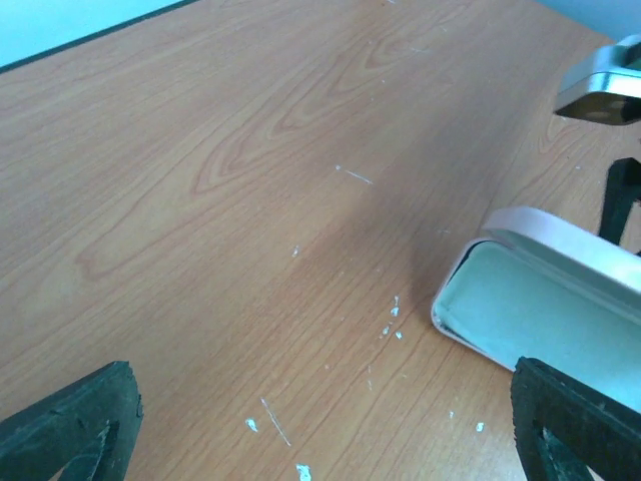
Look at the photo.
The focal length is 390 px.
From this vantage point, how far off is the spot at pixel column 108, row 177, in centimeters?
Around 28.6 centimeters.
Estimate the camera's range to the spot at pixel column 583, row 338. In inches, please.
8.5 inches, roughly.
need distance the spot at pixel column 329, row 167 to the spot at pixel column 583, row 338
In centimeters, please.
Roughly 21.2 centimeters in a straight line.
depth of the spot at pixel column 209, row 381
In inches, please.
I'd say 8.8 inches.
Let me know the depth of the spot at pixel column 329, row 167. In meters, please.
The spot at pixel column 329, row 167 sits about 0.328 meters away.
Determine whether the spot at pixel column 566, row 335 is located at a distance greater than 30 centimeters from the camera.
no
